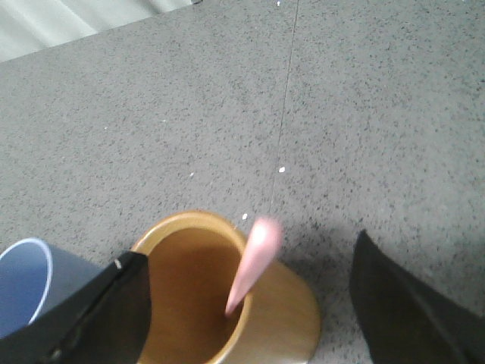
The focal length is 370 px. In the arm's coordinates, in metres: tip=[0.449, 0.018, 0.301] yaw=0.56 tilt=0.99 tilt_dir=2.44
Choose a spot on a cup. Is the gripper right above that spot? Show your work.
Cup: at (194, 248)
Where the gripper would land: (364, 347)
Error right in the image ≈ -0.073 m
Error up in the image ≈ 0.048 m
Image right, in the arm's axes = (cos(yaw), sin(yaw)) = (cos(0.56), sin(0.56)) = (0.847, 0.531)
Image up, in the arm's axes = (-sin(yaw), cos(yaw)) = (-0.531, 0.847)
Move = error right × image right + error up × image up = -0.073 × (0.847, 0.531) + 0.048 × (-0.531, 0.847) = (-0.087, 0.002) m
Target = tip + move = (0.449, 0.018) + (-0.087, 0.002) = (0.362, 0.020) m
Length of the move = √((-0.087)² + 0.002²) = 0.087 m
Lined up (within 0.02 m)? 0.087 ≥ 0.02, so no
